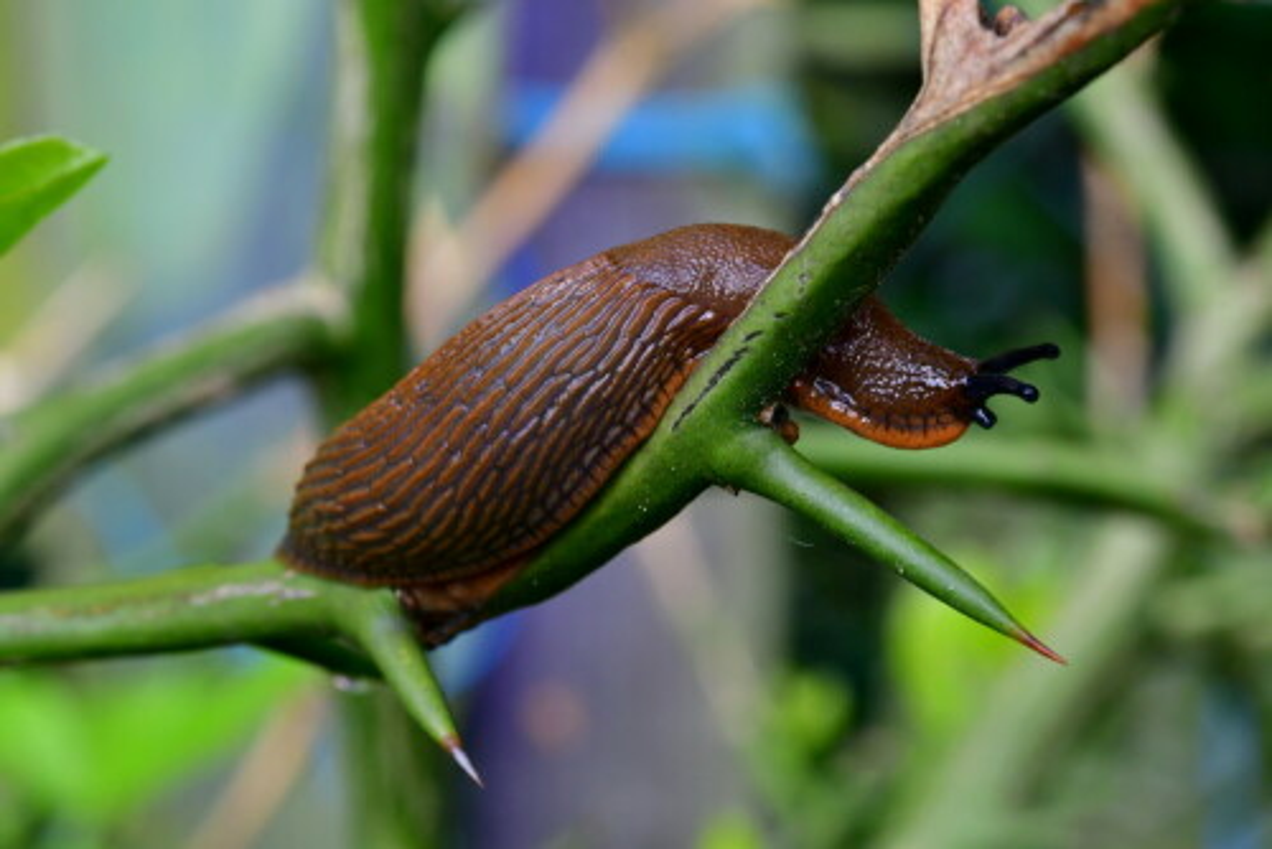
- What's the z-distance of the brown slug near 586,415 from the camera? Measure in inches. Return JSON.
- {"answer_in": 8.0}
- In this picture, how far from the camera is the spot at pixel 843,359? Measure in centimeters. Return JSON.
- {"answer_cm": 20.3}
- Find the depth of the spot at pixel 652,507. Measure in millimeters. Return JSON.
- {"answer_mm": 172}
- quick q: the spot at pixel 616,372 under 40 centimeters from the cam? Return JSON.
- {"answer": true}
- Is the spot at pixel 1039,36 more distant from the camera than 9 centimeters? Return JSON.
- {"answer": true}
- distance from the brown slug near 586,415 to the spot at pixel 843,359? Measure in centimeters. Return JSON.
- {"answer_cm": 2.4}
